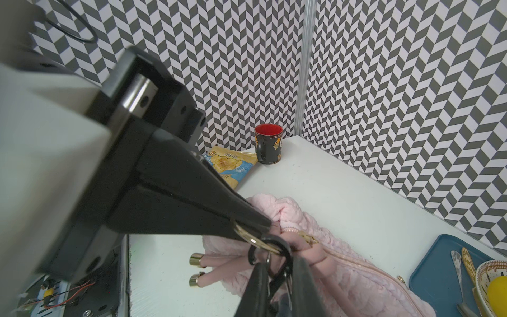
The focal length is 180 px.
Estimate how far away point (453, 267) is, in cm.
37.1
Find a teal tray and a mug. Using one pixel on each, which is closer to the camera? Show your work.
Teal tray: pixel (433, 284), depth ≈ 34.1 cm
Mug: pixel (266, 155), depth ≈ 61.2 cm
Compare the depths: 34.1 < 61.2
Answer: teal tray
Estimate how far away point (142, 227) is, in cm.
8.7
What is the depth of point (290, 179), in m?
0.584
